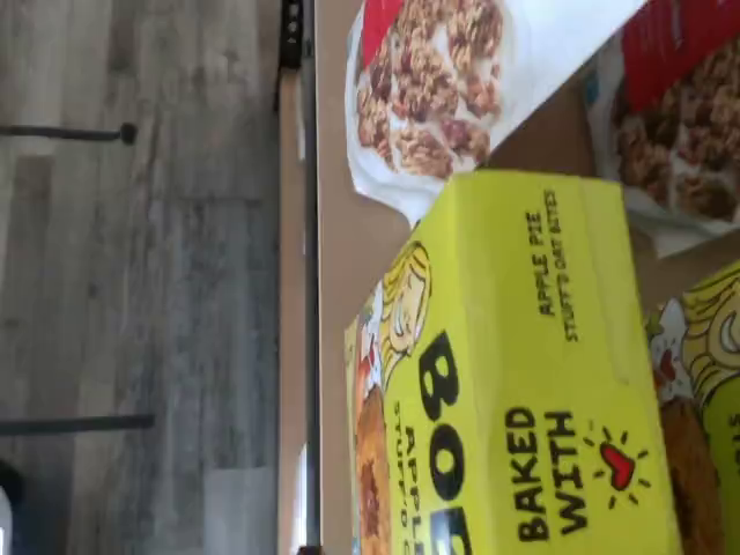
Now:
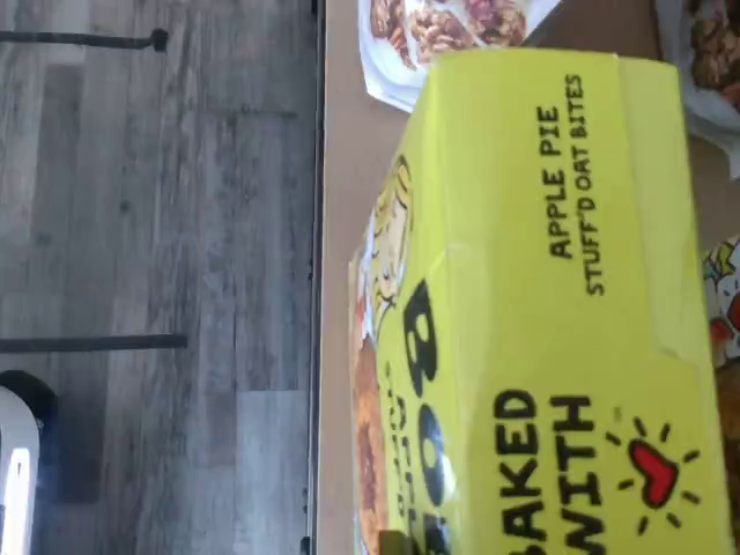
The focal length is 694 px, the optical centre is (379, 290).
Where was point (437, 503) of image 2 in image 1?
[450, 498]
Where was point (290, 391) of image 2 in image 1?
[258, 468]
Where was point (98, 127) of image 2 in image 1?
[68, 215]
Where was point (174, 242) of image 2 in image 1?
[141, 323]
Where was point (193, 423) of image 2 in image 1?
[160, 504]
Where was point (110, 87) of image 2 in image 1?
[80, 177]
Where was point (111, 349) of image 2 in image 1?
[78, 431]
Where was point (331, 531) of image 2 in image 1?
out of view
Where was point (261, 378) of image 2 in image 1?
[229, 456]
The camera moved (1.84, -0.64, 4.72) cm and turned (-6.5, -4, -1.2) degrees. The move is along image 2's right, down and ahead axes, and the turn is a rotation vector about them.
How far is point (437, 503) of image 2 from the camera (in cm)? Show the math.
Same point in image 1: (450, 498)
Lens distortion: small
Corrected for the turn = (450, 498) rotated by (6.5, 4, 1.2) degrees = (493, 418)
Shift in y = 418 − 503 = -85 px
Pixels from centre = 418 − 290 = 128 px
Depth = (focal length × move down − pixels from centre × move ahead) / shift = (694 × (-0.64) − 128 × 4.72) / (-85) = (-444.16 − 604.16) / (-85) = -1048.32 / (-85) = 12.3 cm
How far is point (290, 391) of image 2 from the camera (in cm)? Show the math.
Same point in image 1: (258, 468)
Lens distortion: small
Corrected for the turn = (258, 468) rotated by (6.5, 4, 1.2) degrees = (307, 383)
Shift in x = 307 − 290 = 17 px
Pixels from centre = 307 − 379 = -72 px
Depth = (focal length × move right − pixels from centre × move ahead) / shift = (694 × 1.84 − (-72) × 4.72) / 17 = (1276.96 − (-339.84)) / 17 = 1616.8 / 17 = 95.1 cm
